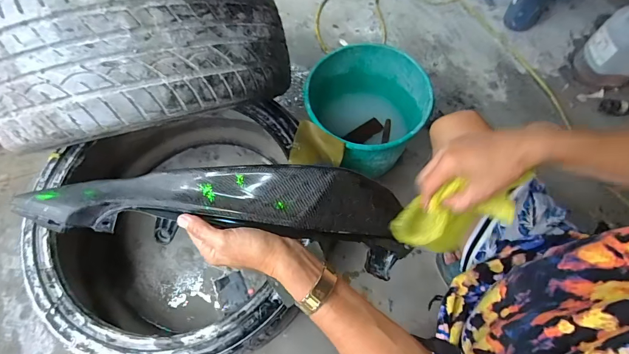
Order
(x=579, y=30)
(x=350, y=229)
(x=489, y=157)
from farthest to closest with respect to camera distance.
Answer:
1. (x=579, y=30)
2. (x=350, y=229)
3. (x=489, y=157)

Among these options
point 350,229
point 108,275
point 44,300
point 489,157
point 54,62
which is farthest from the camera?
point 108,275

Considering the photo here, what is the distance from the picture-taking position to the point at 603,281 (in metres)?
0.320

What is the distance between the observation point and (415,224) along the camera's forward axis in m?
0.456

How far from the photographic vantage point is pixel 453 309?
0.557m

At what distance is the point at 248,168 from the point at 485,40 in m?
1.038

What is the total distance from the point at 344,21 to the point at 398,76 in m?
0.433

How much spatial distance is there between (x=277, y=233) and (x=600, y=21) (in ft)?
4.323

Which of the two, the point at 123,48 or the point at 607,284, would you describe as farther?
the point at 123,48

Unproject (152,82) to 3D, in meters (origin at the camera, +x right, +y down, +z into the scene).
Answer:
(-0.241, -0.140, 0.506)

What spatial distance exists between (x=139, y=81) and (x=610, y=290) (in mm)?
595

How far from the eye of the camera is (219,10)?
0.550 metres

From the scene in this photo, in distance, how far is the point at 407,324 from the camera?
0.814m

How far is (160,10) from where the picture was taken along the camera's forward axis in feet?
1.630

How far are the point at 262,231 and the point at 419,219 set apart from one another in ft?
0.693

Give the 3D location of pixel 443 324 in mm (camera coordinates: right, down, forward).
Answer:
(208, 238, 557)

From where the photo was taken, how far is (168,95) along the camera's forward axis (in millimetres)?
520

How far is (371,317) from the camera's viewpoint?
1.221 feet

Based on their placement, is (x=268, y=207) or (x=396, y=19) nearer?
(x=268, y=207)

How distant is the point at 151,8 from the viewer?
1.611ft

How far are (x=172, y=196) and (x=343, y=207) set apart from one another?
0.196 metres

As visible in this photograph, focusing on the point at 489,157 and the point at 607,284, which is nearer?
the point at 607,284

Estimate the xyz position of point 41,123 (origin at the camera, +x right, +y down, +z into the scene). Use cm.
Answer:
(-40.9, -8.0, 50.4)
